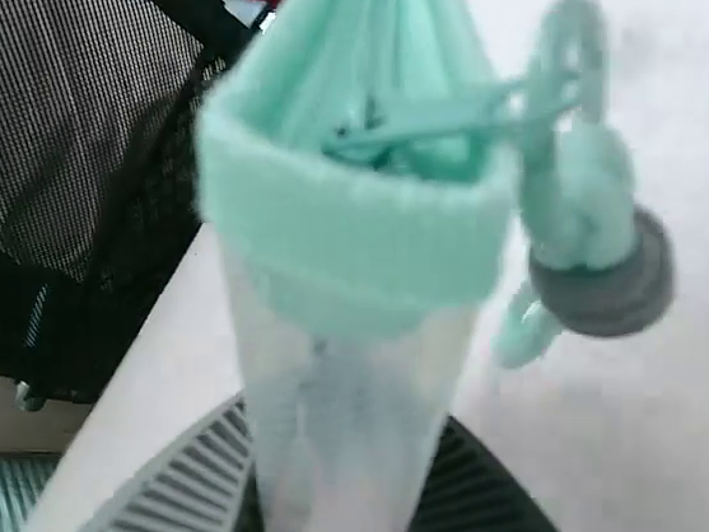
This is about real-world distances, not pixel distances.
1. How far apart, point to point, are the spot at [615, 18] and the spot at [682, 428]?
6.0 inches
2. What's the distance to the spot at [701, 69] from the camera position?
7.9 inches
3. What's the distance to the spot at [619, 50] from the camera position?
8.6 inches
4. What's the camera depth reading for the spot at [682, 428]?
6.7 inches
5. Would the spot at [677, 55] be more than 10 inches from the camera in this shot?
no
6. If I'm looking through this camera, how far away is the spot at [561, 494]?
7.1 inches
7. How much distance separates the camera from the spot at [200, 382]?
11.3 inches
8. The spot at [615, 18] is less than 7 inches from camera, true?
no
